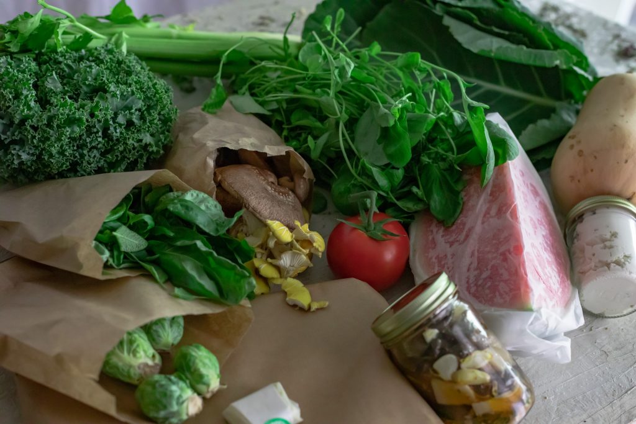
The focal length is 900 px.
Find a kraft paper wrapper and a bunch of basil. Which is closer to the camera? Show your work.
Kraft paper wrapper: pixel (217, 136), depth ≈ 87.0 cm
Bunch of basil: pixel (177, 243), depth ≈ 75.6 cm
Depths: 75.6 < 87.0
Answer: bunch of basil
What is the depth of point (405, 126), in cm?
84.4
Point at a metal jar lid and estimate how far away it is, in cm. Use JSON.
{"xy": [413, 307], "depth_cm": 71.2}
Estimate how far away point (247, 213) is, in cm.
83.5
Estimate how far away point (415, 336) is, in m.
0.72
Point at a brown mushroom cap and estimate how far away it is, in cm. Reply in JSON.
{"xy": [260, 193], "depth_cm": 84.0}
